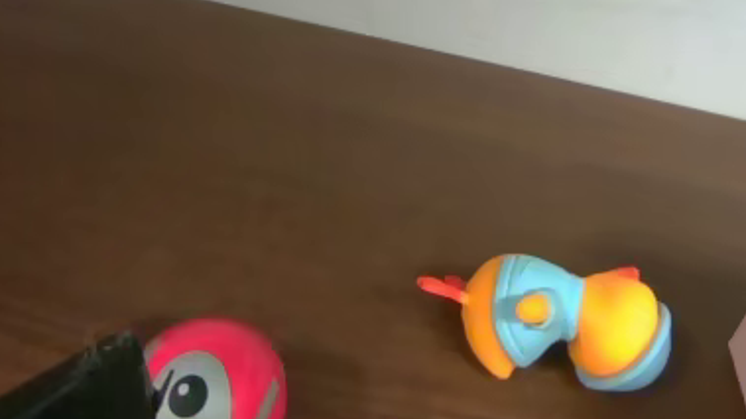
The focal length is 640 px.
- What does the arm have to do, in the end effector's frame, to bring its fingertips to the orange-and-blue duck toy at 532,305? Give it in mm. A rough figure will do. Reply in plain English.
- The gripper should go 31 millimeters right, 118 millimeters down and 150 millimeters forward.
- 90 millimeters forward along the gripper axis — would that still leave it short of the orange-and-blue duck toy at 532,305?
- yes
